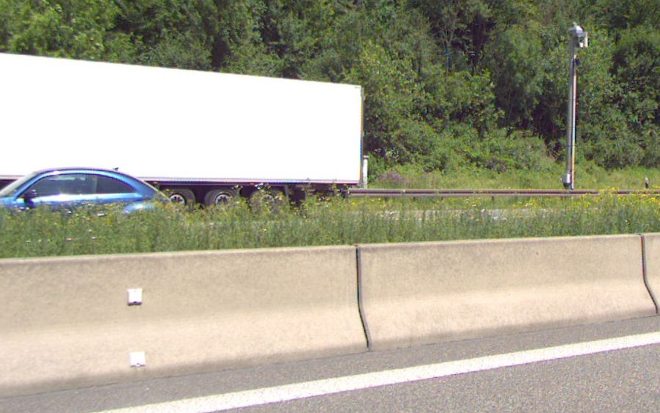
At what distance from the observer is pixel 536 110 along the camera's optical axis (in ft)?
154

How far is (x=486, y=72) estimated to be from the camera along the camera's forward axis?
4403cm

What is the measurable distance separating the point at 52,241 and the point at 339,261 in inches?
88.2

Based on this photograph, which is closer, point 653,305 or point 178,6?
point 653,305

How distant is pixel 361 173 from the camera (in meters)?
22.6

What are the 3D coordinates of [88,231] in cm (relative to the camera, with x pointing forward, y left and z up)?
(598, 191, -19)

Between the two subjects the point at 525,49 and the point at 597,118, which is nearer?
the point at 525,49

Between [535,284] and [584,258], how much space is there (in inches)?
26.9

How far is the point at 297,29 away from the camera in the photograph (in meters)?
38.7

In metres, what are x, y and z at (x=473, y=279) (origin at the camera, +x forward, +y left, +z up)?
(6.69, -1.35, -0.66)

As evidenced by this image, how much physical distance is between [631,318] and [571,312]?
28.4 inches

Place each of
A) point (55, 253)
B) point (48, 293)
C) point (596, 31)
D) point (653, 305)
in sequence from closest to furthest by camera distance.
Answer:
point (48, 293)
point (55, 253)
point (653, 305)
point (596, 31)

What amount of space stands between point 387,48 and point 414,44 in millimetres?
2665

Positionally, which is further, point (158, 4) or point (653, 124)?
point (653, 124)

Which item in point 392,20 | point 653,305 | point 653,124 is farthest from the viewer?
point 653,124

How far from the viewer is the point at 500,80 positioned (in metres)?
48.4

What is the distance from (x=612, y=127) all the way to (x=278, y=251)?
45067 millimetres

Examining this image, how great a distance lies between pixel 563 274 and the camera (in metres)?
7.12

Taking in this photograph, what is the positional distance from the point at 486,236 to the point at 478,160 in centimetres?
3238

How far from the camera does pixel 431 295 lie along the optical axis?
20.9 ft

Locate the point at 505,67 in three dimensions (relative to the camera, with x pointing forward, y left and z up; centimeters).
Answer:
(4259, -1066, 806)

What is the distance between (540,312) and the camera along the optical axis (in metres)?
6.81

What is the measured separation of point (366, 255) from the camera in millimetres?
6134
